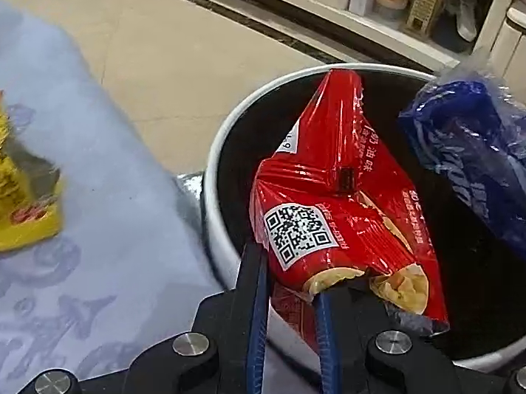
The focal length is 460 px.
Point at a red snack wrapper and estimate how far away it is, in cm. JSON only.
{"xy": [334, 206], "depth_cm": 11.7}
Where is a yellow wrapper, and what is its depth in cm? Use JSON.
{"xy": [1, 193], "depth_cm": 16.0}
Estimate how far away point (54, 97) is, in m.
0.253
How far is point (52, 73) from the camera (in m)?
0.271
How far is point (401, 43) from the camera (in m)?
1.118
